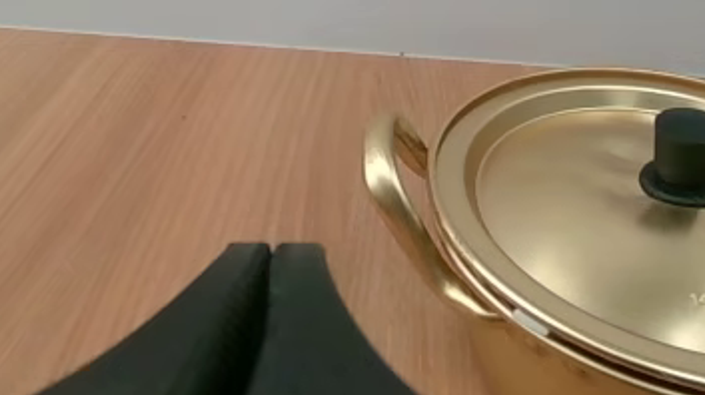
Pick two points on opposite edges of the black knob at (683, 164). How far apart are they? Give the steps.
Physical span ≈ 3.2 cm
Edges: (682, 204), (685, 108)
Span in pixels = √((685 - 682)² + (204 - 108)²) = 96 px
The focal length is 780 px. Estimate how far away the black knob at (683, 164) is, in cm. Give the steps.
Depth = focal length · physical span / span in pixels = 780 · 3.2 / 96 = 26.0 cm
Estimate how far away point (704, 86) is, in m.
0.325
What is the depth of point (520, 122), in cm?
30.8
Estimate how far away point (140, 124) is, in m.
0.422
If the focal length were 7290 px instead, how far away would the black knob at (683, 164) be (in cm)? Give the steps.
Depth = focal length · physical span / span in pixels = 7290 · 3.2 / 96 = 243.0 cm
